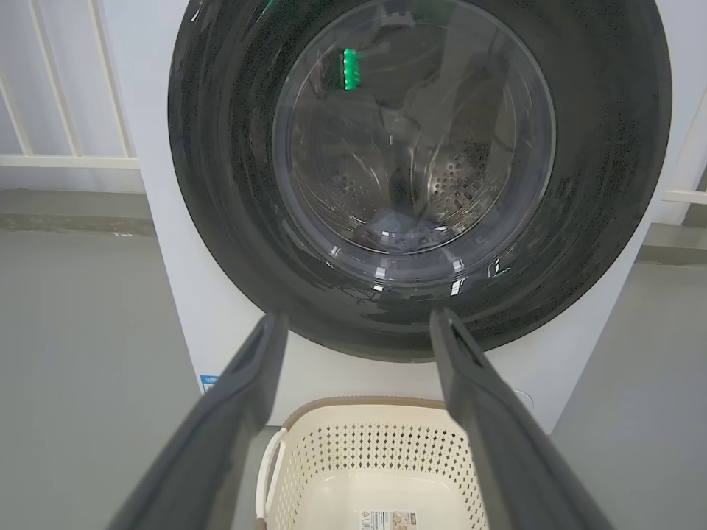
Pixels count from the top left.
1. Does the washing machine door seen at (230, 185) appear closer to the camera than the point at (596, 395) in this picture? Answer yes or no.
yes
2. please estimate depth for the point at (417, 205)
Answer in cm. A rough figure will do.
Approximately 40cm.
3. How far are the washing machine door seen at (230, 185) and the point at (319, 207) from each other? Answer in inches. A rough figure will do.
They're about 4in apart.
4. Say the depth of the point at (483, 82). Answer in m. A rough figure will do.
About 0.32m from the camera.
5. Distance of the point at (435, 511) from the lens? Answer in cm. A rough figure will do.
The camera is 48cm from the point at (435, 511).
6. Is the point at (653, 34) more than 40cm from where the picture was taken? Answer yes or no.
no
